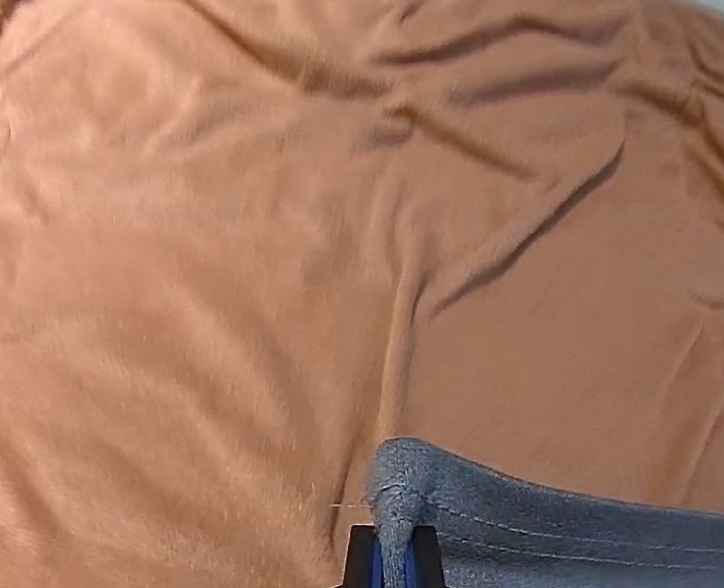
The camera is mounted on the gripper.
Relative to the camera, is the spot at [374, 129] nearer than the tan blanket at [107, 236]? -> no
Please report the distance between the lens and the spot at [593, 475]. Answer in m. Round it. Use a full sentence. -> Seen from the camera, the spot at [593, 475] lies at a depth of 0.19 m.
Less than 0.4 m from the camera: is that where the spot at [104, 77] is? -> yes
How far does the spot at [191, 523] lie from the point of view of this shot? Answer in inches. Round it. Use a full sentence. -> In camera coordinates, the spot at [191, 523] has a depth of 6 in.
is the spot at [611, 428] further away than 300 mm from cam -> no
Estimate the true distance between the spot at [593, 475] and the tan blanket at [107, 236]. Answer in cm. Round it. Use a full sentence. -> The segment joining the spot at [593, 475] and the tan blanket at [107, 236] has a length of 21 cm.
